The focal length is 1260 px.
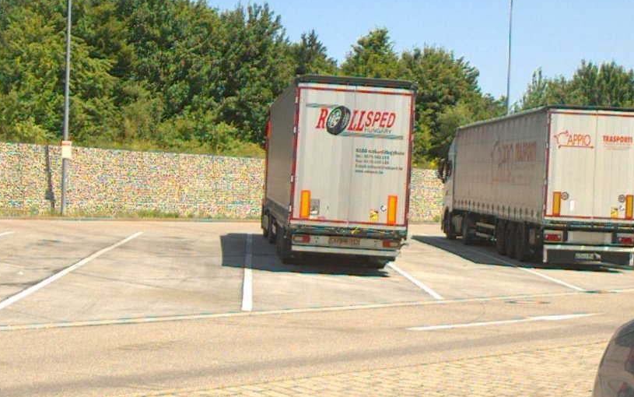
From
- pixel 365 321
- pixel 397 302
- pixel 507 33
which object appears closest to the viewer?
pixel 365 321

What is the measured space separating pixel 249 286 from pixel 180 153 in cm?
3224

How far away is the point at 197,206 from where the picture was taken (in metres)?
53.4

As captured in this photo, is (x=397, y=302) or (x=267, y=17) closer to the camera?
(x=397, y=302)

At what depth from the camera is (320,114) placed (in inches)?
1049

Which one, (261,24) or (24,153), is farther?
(261,24)

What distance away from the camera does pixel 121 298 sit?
64.3 ft

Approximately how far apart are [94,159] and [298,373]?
39454mm

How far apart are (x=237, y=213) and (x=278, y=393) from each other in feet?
151

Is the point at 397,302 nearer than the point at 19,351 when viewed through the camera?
No

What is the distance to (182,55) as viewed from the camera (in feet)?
187

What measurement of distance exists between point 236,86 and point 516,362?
163 ft

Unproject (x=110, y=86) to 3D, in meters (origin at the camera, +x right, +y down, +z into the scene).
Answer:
(-8.87, -4.60, 53.72)

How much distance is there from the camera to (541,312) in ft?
63.3

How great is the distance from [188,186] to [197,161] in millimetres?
1205

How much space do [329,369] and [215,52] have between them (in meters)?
48.5

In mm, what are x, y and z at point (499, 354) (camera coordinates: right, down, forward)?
(1748, 1427, 12082)

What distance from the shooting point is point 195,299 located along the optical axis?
20118mm

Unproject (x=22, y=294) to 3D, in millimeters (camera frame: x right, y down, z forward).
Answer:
(-4579, 1426, 19363)

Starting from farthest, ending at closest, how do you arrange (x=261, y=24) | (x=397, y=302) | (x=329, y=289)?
(x=261, y=24), (x=329, y=289), (x=397, y=302)

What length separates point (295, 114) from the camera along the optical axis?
26.3 m

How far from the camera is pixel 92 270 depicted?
24373 millimetres

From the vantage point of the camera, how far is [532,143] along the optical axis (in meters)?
33.9
